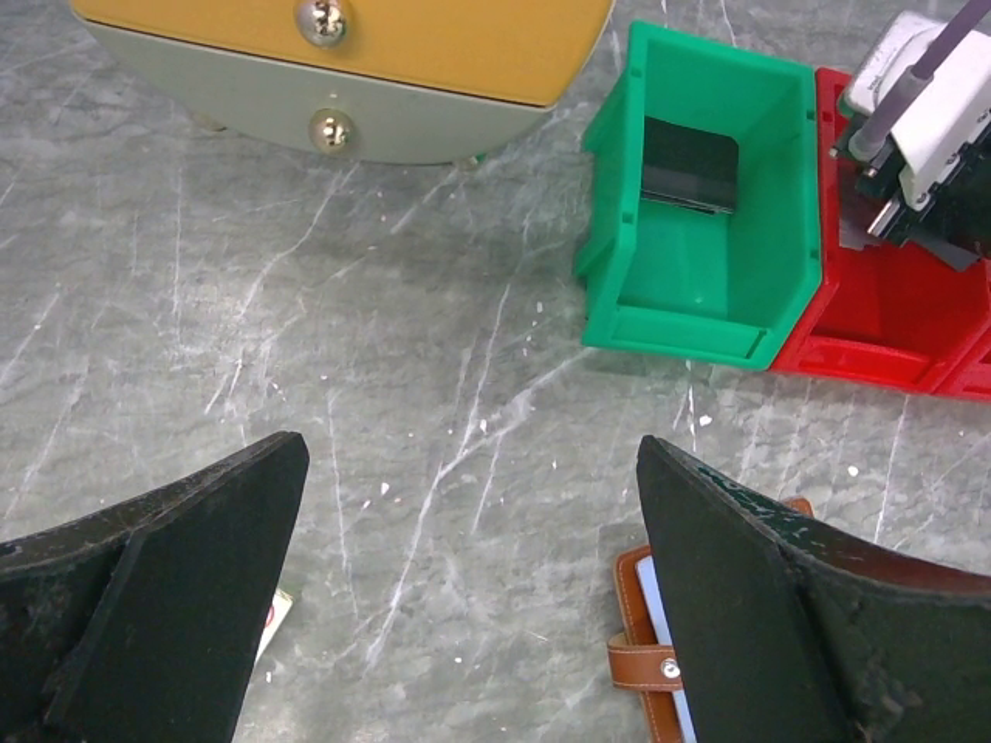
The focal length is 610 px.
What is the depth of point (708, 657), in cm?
10.9
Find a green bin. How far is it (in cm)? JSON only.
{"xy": [683, 282], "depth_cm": 40.4}
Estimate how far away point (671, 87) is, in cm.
37.6
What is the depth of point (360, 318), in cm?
35.8
